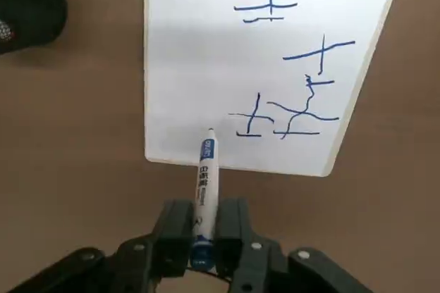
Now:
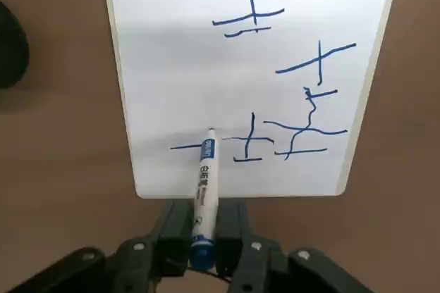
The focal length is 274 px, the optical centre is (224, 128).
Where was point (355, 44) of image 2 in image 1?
[354, 42]
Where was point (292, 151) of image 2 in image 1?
[288, 131]
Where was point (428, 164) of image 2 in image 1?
[405, 156]
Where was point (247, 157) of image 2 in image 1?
[249, 133]
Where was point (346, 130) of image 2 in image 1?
[338, 118]
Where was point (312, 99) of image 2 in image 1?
[312, 86]
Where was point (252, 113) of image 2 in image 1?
[258, 93]
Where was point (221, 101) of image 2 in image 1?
[232, 79]
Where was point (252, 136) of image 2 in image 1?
[256, 114]
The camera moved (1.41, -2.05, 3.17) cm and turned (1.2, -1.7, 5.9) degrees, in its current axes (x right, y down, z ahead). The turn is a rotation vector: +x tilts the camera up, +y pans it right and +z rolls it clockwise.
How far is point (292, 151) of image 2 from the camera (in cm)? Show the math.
Match in image 1: (288, 131)
Lens distortion: small
With the camera's turn undone = (288, 131) rotated by (-1.2, 1.7, -5.9) degrees = (297, 130)
Parallax in y = 130 - 151 = -21 px
Pixels from centre = 130 - 128 = 2 px
Depth = (focal length * move down - pixels from centre * move ahead) / parallax = (274 * (-2.05) - 2 * 3.17) / (-21) = (-561.7 - 6.34) / (-21) = -568.04 / (-21) = 27.0 cm
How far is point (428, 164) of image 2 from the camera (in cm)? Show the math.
Match in image 1: (405, 156)
Lens distortion: small
With the camera's turn undone = (405, 156) rotated by (-1.2, 1.7, -5.9) degrees = (420, 143)
Parallax in y = 143 - 164 = -21 px
Pixels from centre = 143 - 128 = 15 px
Depth = (focal length * move down - pixels from centre * move ahead) / parallax = (274 * (-2.05) - 15 * 3.17) / (-21) = (-561.7 - 47.55) / (-21) = -609.25 / (-21) = 29.0 cm
